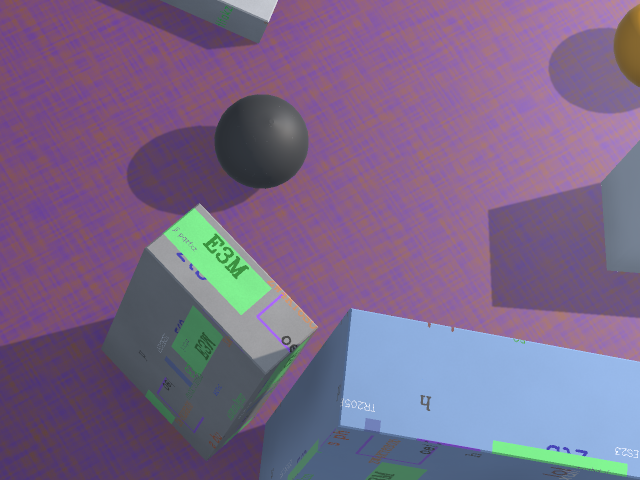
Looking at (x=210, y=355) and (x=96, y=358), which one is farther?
(x=96, y=358)

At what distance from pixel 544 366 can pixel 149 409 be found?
0.263 meters

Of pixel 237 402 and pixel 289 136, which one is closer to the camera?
pixel 237 402

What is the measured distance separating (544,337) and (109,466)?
0.928 ft

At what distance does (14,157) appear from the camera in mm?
1211

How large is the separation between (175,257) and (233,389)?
8.2cm

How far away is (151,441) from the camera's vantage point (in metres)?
1.166

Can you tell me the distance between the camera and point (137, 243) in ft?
3.969

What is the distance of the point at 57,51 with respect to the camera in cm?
124.4

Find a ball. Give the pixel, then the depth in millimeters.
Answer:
(261, 141), 1194 millimeters

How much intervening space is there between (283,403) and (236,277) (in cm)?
12.6

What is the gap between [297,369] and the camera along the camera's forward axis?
1.204 meters

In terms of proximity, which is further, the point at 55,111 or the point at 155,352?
the point at 55,111

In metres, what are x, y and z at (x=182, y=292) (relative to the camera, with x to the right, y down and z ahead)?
(-0.070, 0.027, 1.035)

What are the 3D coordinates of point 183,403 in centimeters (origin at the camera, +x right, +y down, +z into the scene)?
(-7.6, 9.1, 113.6)

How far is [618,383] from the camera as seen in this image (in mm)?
1026

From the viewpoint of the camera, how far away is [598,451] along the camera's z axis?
1.010 meters

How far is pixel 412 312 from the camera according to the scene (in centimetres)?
123.6
